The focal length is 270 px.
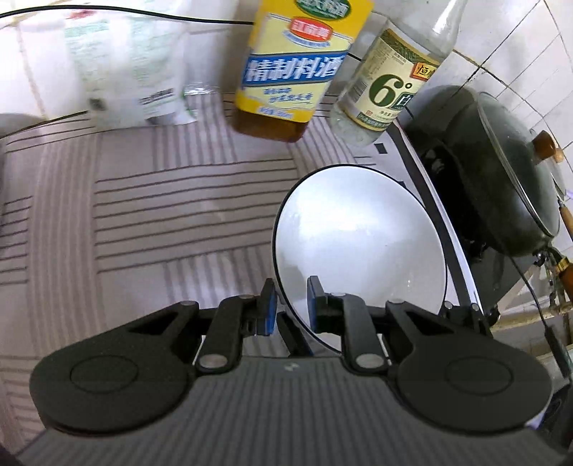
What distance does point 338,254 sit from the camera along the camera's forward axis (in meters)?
0.179

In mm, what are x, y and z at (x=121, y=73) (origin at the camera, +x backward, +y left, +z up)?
(-143, 121, 110)

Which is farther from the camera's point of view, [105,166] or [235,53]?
[235,53]

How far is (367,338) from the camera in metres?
0.068

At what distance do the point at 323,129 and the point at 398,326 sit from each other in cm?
25.1

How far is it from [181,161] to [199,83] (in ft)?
0.313

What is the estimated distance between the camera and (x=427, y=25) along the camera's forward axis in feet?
0.512

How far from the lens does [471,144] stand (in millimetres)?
286

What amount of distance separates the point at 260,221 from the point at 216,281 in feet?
0.201

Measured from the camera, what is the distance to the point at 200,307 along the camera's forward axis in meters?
0.174

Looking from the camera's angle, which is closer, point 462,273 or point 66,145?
point 66,145

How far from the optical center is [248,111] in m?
0.217

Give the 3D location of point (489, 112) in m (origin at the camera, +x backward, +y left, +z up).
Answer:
(-0.287, -0.294, 0.166)

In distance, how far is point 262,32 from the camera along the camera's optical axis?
15.0cm

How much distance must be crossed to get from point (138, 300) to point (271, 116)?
183 millimetres

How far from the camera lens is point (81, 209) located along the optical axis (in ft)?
0.554

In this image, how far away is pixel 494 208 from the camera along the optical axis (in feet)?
0.910

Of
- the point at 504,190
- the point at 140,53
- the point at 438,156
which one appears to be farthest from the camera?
the point at 438,156

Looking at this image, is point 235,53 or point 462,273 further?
point 462,273

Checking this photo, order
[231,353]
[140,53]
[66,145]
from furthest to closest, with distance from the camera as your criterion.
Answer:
1. [66,145]
2. [140,53]
3. [231,353]

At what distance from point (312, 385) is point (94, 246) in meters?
0.190

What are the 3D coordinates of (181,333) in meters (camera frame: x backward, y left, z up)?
(-0.071, 0.033, -0.032)

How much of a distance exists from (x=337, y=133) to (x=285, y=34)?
150 mm
